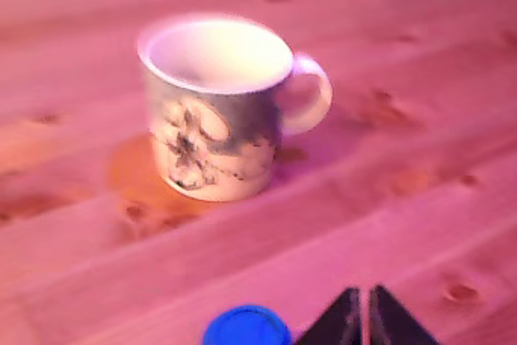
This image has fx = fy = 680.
[INFO] the coffee cup at (215,68) est. width: 112 millimetres.
